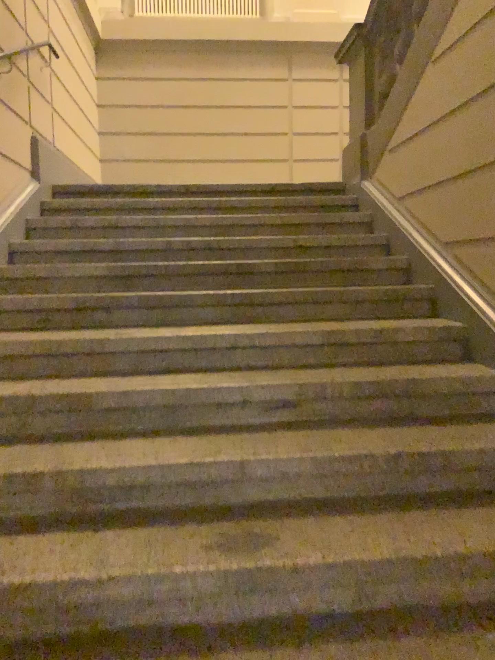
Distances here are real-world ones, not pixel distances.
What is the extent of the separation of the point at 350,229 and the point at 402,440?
2.12 meters

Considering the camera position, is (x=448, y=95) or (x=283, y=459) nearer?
(x=283, y=459)

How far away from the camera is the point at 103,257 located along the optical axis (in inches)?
121

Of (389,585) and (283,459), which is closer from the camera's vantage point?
(389,585)

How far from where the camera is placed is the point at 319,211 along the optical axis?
12.8ft

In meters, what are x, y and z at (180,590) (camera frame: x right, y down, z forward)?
(-0.16, 0.64, 1.32)

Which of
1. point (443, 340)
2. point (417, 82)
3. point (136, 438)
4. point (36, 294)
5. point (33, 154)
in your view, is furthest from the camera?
point (33, 154)

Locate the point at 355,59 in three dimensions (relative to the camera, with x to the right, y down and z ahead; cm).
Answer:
(79, -190, 397)

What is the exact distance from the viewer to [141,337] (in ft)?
7.71

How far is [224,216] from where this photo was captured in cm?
376

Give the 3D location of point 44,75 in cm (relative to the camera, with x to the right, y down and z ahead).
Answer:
(-149, -183, 406)

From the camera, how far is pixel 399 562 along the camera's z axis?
4.44ft

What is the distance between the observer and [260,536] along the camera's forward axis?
149cm

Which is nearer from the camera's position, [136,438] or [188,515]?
[188,515]

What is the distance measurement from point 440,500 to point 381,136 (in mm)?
2530

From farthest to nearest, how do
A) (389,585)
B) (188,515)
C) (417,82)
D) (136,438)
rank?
(417,82) → (136,438) → (188,515) → (389,585)

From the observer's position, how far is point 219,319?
2.54m

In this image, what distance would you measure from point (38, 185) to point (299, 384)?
2.65m

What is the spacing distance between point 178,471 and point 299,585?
492 millimetres

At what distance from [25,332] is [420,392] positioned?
1.63 meters

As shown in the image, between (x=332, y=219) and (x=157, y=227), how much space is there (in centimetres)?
119

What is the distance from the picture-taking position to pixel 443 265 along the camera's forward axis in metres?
2.56

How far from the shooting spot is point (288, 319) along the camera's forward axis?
2.56m
